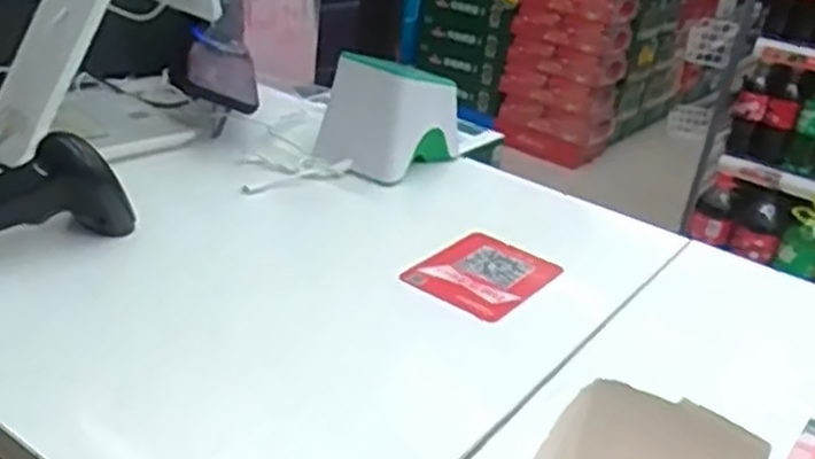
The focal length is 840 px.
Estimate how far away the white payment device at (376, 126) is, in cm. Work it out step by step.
Edge pixels: (324, 114), (458, 154)
Actual size ≈ 13.9 cm
Size in pixels = √((458 - 324)² + (154 - 114)²) = 140 px
Depth = focal length × actual size / size in pixels = 840 × 13.9 / 140 = 83.4 cm
